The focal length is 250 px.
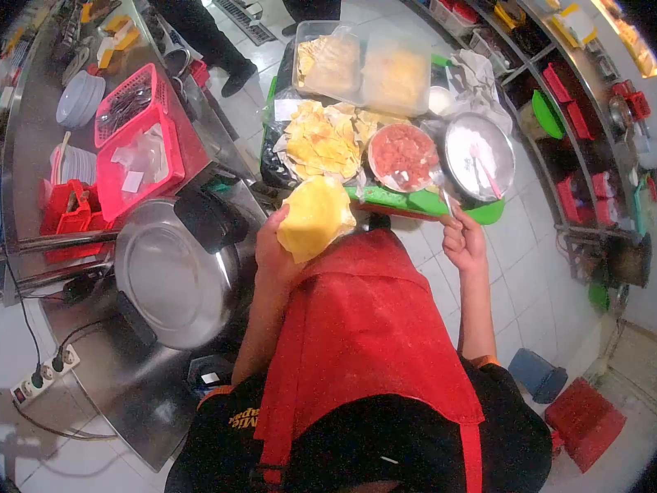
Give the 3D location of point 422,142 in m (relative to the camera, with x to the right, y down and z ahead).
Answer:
(0.234, -0.258, 0.556)

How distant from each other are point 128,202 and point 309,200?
606 millimetres

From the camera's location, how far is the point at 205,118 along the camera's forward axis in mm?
1000

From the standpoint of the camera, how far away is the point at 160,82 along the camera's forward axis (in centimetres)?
50.9

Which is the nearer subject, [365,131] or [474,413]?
[474,413]

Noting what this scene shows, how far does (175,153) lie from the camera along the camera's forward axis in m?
0.531

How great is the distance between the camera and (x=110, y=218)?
1.618 feet

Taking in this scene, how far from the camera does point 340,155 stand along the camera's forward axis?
1.783 feet

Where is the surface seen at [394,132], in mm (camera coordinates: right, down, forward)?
(161, -278, 557)

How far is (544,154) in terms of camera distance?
1.205m

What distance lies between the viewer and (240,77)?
4.510 feet

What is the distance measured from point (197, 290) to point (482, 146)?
0.813 meters

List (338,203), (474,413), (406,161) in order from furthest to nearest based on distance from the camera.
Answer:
(406,161) → (338,203) → (474,413)

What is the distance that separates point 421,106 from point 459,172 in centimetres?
20.5

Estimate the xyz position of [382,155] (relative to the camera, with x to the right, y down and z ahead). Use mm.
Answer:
(131, -219, 571)

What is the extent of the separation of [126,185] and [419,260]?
1.545 metres

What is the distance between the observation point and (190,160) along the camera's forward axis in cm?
58.3

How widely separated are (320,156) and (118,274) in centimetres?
59.3

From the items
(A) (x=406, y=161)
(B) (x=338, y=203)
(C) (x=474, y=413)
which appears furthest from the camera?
(A) (x=406, y=161)

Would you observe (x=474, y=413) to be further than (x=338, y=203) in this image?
No

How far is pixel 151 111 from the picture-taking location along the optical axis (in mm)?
475

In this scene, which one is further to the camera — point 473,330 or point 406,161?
point 406,161

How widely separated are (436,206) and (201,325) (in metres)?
0.633
